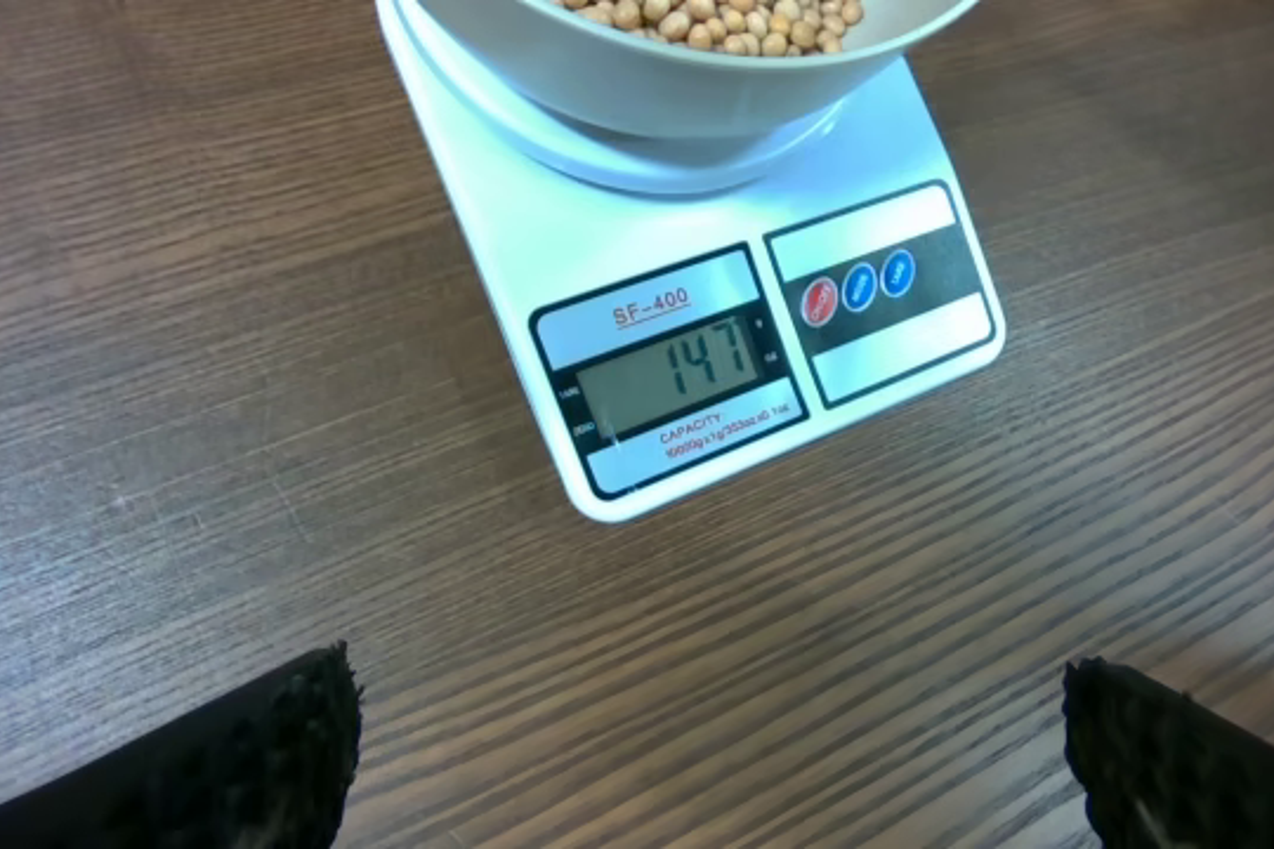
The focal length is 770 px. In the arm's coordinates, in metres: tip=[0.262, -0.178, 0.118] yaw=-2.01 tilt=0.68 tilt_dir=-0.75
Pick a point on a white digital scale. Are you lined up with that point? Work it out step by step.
White digital scale: pixel (506, 246)
Going straight down, the gripper lands at: (620, 623)
Error right in the image ≈ -0.037 m
Error up in the image ≈ 0.100 m
Image right, in the arm's axes = (cos(yaw), sin(yaw)) = (cos(-2.01), sin(-2.01)) = (-0.425, -0.905)
Image up, in the arm's axes = (-sin(yaw), cos(yaw)) = (0.905, -0.425)
Move = error right × image right + error up × image up = -0.037 × (-0.425, -0.905) + 0.100 × (0.905, -0.425) = (0.106, -0.009) m
New position = tip + move = (0.262, -0.178) + (0.106, -0.009) = (0.368, -0.187) m
Length of the move = √(0.106² + (-0.009)²) = 0.106 m
Lined up (within 0.02 m)? 0.106 ≥ 0.02, so no
